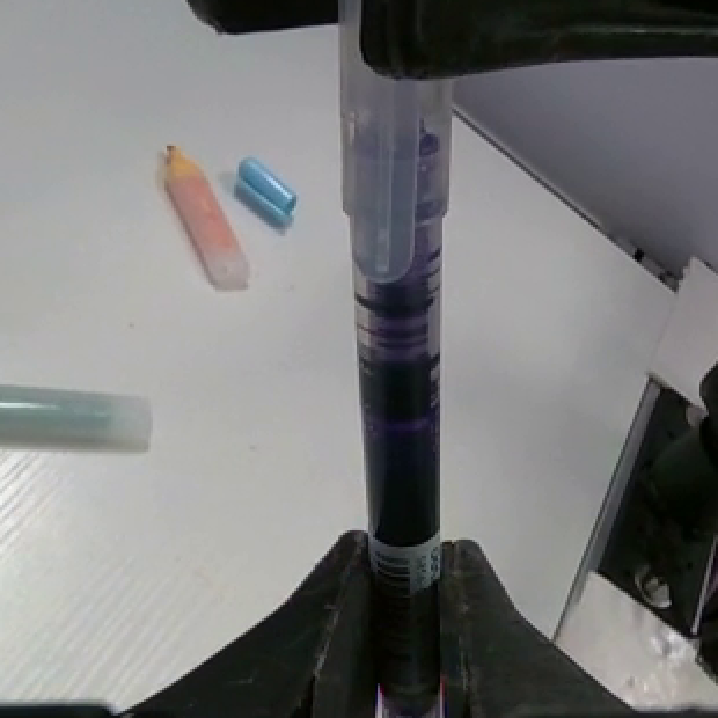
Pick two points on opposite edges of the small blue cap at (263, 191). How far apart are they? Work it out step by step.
Actual size ≈ 4.3 cm
Opposite edges: (239, 172), (293, 215)
Apparent size = √((293 - 239)² + (215 - 172)²) = 69 px
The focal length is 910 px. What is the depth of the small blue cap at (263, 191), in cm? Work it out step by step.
Depth = focal length × actual size / apparent size = 910 × 4.3 / 69 = 56.7 cm
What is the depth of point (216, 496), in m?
0.448
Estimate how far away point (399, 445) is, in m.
0.107
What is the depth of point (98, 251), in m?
0.490
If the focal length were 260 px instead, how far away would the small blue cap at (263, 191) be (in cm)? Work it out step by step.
Depth = focal length × actual size / apparent size = 260 × 4.3 / 69 = 16.2 cm
